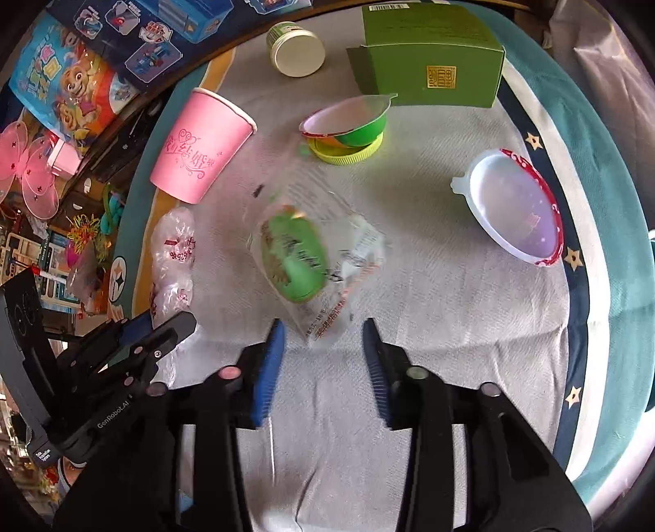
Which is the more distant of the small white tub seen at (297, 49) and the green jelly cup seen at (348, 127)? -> The small white tub
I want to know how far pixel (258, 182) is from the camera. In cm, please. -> 18.8 centimetres
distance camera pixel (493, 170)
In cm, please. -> 11.6 centimetres
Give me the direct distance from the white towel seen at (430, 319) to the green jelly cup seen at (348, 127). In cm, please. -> 12.6 centimetres
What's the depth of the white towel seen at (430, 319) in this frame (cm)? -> 12.6 centimetres
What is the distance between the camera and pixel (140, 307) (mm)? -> 204 millimetres
